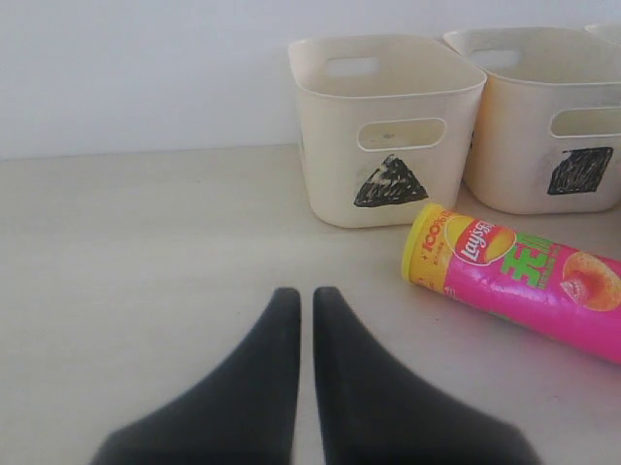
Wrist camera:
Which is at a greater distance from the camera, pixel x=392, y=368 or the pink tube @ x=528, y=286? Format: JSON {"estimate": "pink tube @ x=528, y=286"}
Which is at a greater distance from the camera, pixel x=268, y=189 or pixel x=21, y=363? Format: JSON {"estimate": "pixel x=268, y=189"}
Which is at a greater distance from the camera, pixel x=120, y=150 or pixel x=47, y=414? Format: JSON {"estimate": "pixel x=120, y=150"}
